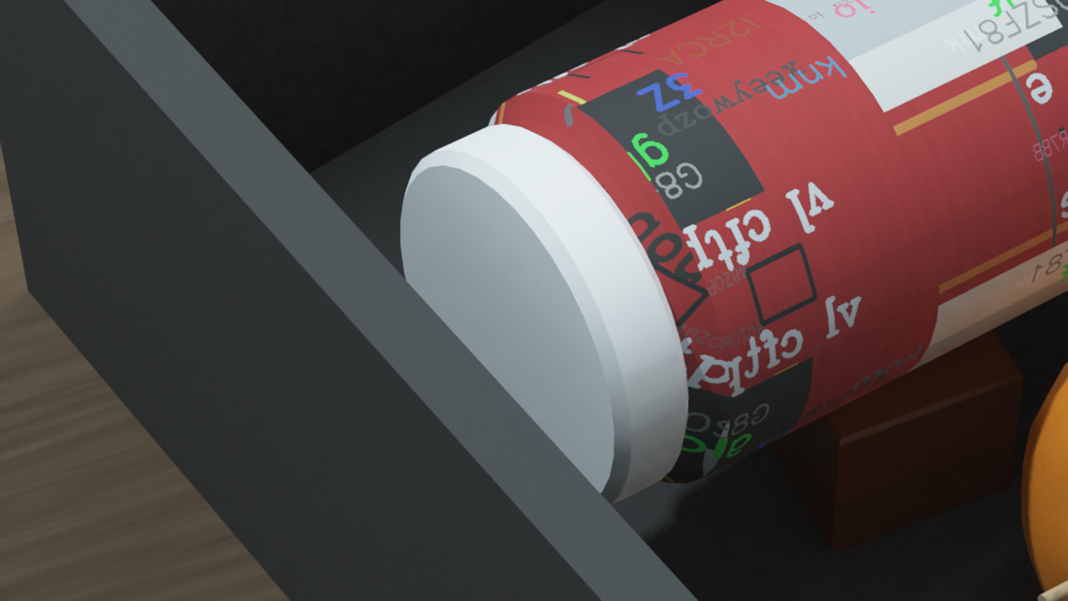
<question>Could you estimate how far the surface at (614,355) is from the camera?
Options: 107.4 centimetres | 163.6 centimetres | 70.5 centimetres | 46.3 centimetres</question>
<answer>70.5 centimetres</answer>
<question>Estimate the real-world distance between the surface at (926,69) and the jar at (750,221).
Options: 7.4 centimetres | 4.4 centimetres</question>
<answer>4.4 centimetres</answer>
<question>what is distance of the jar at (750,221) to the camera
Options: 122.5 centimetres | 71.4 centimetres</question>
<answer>71.4 centimetres</answer>
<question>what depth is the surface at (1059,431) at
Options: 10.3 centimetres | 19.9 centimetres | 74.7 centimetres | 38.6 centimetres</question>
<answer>74.7 centimetres</answer>
